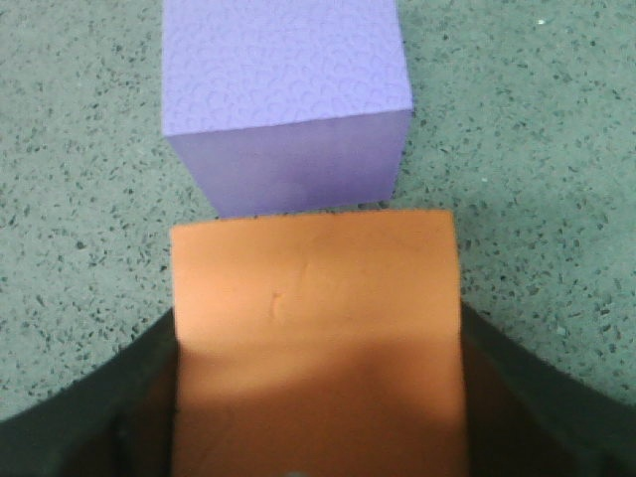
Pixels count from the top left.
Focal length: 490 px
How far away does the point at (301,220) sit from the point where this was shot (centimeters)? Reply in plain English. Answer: Along the camera's viewing axis, the point at (301,220) is 9.6 cm out.
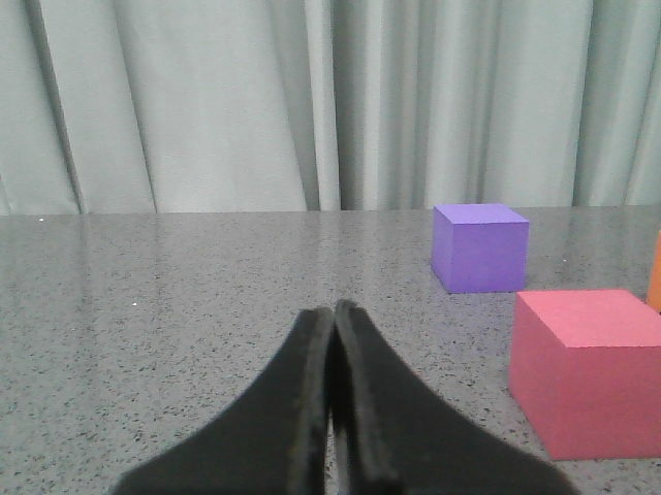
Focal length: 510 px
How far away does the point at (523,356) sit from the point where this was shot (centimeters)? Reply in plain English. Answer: Along the camera's viewing axis, the point at (523,356) is 26.7 cm out.
